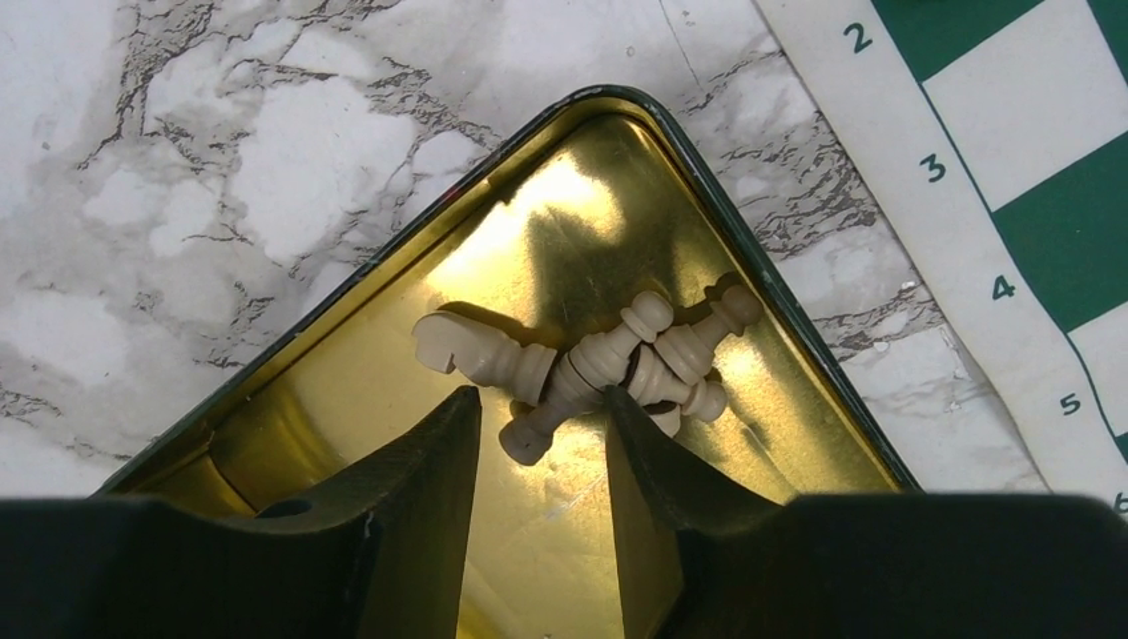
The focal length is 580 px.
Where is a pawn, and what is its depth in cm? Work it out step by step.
Pixel: (687, 342)
Opposite edges: (670, 368), (748, 290)
Span in pixels = sqrt((748 - 670)**2 + (368 - 290)**2) = 110 px
Real span ~ 3.0 cm
Depth = focal length * real span / span in pixels = 580 * 3.0 / 110 = 15.8 cm
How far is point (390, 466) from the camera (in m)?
0.09
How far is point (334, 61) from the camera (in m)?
0.15
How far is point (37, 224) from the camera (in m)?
0.17
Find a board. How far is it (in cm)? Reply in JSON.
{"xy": [969, 89], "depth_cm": 13.7}
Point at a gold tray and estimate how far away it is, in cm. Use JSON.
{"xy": [589, 218], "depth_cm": 15.3}
